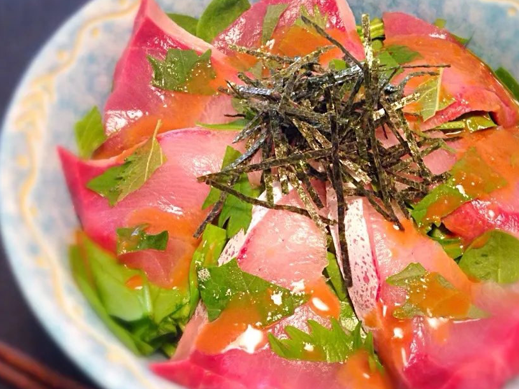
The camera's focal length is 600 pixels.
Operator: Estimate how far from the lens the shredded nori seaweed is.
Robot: 18.8 cm
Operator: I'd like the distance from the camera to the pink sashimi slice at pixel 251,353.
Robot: 16.3 cm
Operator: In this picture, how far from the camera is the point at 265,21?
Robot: 21.1 cm
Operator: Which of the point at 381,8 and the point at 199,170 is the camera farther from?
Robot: the point at 381,8
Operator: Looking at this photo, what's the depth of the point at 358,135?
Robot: 18.5 cm
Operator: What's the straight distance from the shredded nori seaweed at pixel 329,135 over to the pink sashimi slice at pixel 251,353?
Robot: 7.0 cm
